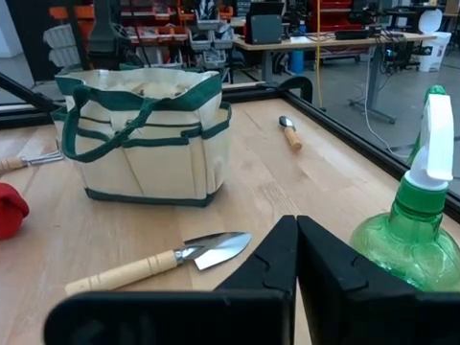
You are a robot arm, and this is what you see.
If the arm picks up the green spray bottle seen at <401, 239> and sets it down on the wooden-handled trowel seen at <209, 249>, is its sideways motion in the image leftward?
A) no
B) yes
B
If the wooden tool handle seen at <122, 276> were pushed to the right in the image, would it end up nearer the photo's centre?
A) yes
B) no
A
Should I tell a person facing the camera to turn to their left from the wooden-handled trowel to find the wooden tool handle?
A) yes
B) no
B
